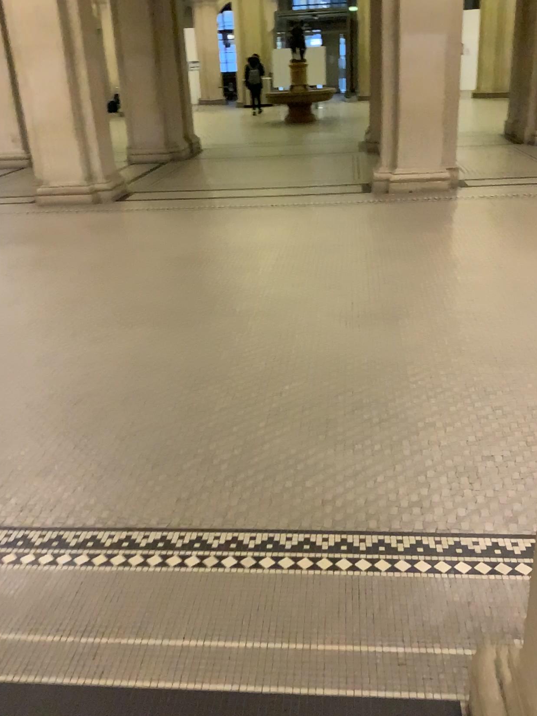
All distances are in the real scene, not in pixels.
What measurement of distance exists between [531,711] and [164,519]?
4.88 ft

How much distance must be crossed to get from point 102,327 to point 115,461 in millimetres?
1689

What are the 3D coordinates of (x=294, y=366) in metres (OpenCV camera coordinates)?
(0.14, 0.05, 3.70)

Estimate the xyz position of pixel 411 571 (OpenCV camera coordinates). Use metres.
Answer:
(0.45, 0.67, 2.18)

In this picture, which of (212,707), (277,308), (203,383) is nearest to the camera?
(212,707)

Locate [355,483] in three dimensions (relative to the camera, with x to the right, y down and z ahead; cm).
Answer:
(33, 48, 265)

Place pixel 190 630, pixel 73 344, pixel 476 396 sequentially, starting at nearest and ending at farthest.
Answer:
pixel 190 630
pixel 476 396
pixel 73 344

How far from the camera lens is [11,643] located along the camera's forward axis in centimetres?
199

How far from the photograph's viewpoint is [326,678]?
181 cm

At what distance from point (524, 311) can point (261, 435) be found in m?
2.11

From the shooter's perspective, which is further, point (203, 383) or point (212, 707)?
point (203, 383)

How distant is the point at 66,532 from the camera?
246 cm

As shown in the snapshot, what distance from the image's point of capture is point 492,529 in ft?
7.62

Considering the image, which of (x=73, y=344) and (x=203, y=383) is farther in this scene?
(x=73, y=344)

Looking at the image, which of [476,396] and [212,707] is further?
[476,396]

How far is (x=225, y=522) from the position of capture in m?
2.47

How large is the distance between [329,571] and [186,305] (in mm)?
2817

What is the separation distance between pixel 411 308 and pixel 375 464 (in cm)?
185

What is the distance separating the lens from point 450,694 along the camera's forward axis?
5.75ft

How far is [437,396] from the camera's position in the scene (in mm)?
3288

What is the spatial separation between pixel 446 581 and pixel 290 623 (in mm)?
506

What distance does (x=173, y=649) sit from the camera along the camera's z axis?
6.35ft

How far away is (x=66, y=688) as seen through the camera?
6.03ft
